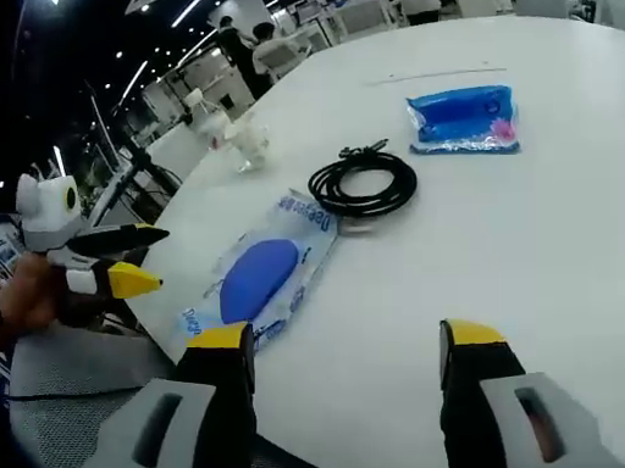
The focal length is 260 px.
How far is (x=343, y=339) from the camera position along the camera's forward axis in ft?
0.605

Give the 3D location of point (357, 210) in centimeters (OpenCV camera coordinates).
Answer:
(3.9, -2.1, 22.5)

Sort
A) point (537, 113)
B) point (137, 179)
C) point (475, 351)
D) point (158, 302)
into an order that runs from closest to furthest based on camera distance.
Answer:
point (475, 351) < point (537, 113) < point (158, 302) < point (137, 179)

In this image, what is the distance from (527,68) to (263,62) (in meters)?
2.761

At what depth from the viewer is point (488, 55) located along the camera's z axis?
337 mm

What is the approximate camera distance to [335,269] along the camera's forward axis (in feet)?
0.748

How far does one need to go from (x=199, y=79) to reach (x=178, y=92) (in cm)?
54.8

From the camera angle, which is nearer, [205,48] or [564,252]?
[564,252]

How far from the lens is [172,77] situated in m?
4.153

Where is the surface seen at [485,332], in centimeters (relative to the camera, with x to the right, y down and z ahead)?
(6.6, 4.0, 7.9)

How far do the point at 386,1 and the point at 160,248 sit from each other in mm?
2454

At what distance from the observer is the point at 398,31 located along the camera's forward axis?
0.713 meters

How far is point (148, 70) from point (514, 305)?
622.8cm

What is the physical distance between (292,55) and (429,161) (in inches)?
106.51

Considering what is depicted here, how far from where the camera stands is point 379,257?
0.696 ft

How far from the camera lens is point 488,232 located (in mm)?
171

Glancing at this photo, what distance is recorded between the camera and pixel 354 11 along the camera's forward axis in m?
1.601

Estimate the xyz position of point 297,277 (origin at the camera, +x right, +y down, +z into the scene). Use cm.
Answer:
(-1.5, 4.0, 23.9)

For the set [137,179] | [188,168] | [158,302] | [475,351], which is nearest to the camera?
[475,351]

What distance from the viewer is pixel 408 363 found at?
0.490ft

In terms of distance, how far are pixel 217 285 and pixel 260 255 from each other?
0.224ft

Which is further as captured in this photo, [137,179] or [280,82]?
[137,179]

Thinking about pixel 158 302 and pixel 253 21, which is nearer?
pixel 158 302
